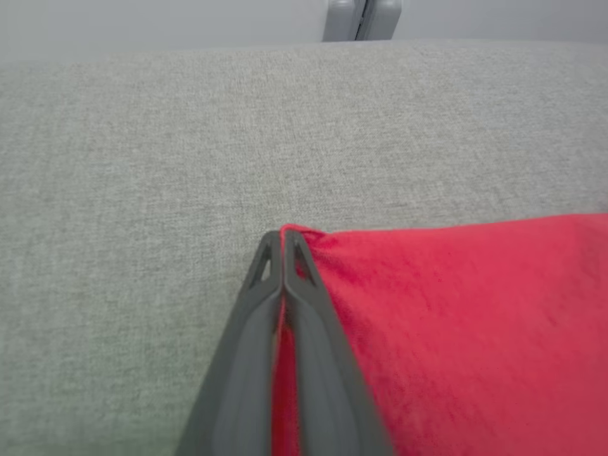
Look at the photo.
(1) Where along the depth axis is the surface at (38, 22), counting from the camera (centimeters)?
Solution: 40.1 centimeters
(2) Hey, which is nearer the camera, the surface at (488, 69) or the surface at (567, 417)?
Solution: the surface at (567, 417)
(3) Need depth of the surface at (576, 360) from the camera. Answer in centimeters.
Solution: 11.1 centimeters
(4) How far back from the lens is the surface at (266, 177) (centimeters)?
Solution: 14.0 centimeters
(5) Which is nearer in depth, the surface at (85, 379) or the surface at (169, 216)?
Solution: the surface at (85, 379)
